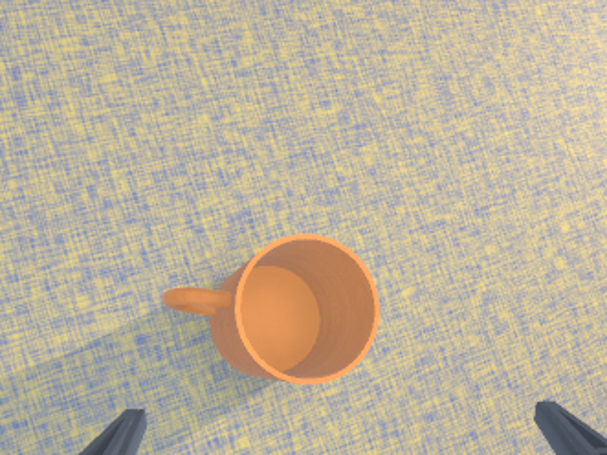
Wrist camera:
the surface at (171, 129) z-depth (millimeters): 448
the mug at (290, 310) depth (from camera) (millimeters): 440
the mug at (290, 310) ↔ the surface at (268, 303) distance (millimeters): 18
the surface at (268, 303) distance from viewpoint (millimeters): 437
